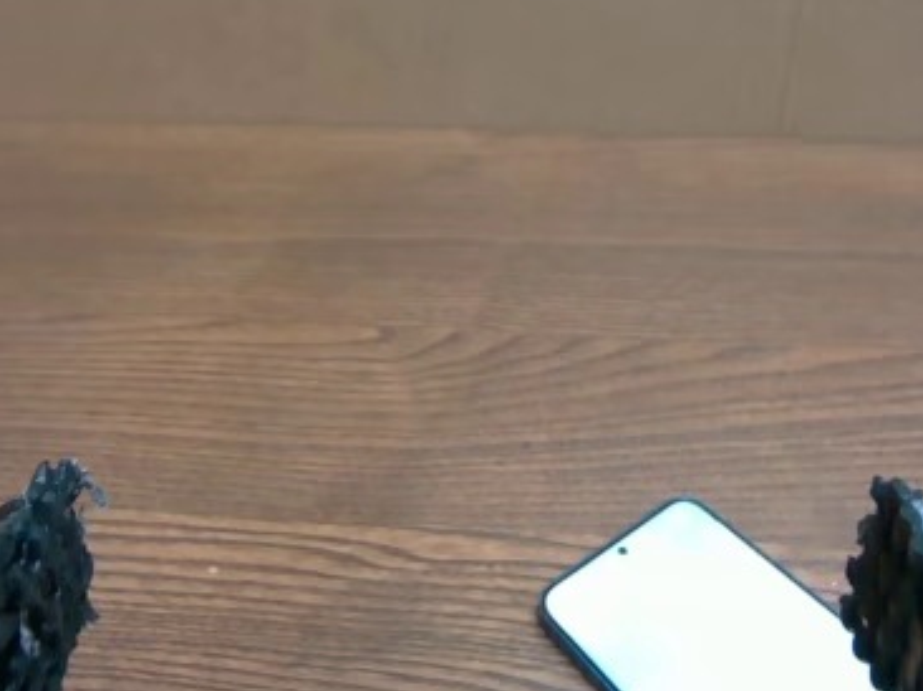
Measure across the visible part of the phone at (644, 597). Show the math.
Actual size ≈ 8.9 cm
Endpoints: (543, 597), (815, 597)
Apparent size = 815 - 543 = 272 px
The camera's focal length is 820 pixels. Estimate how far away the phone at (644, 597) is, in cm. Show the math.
Distance from the camera = focal length · actual size / apparent size = 820 · 8.9 / 272 = 26.8 cm
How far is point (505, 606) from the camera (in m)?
0.27
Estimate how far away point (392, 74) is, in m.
0.61
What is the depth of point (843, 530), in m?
0.30
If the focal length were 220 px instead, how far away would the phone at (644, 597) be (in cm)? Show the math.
Distance from the camera = focal length · actual size / apparent size = 220 · 8.9 / 272 = 7.2 cm
